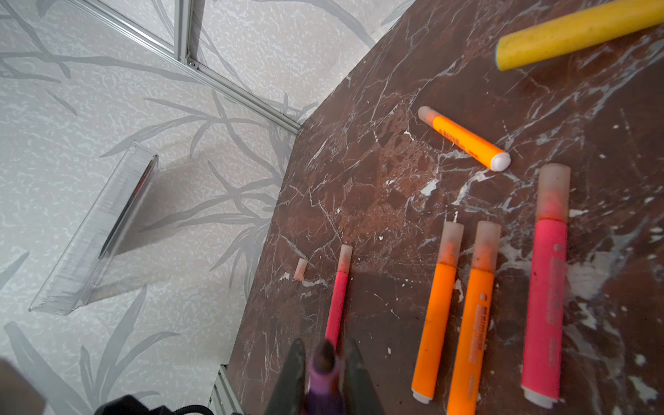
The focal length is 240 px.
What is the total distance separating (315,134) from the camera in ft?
2.187

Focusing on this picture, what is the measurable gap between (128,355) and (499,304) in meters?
0.756

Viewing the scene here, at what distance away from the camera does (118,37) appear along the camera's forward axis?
0.646 metres

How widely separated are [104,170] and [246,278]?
0.445 metres

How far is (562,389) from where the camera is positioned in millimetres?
140

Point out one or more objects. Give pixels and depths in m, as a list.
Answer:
- capped pink pen (545, 284): 0.150 m

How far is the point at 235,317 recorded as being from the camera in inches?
27.29

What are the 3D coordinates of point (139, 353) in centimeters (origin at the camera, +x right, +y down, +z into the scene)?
(-46.5, 32.9, 56.5)

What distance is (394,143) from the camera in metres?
0.348

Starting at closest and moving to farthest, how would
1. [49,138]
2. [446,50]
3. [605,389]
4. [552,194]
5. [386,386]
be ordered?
[605,389] → [552,194] → [386,386] → [446,50] → [49,138]

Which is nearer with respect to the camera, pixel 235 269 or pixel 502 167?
pixel 502 167

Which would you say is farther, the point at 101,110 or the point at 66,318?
the point at 101,110

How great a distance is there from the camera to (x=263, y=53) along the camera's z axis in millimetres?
657

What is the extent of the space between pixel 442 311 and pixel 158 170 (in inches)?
29.17

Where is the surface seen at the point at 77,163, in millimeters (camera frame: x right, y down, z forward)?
(-613, -100, 560)

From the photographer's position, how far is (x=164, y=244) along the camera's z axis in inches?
24.75

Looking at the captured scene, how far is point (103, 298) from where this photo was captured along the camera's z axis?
0.545m

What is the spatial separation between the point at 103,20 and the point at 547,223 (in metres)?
0.999
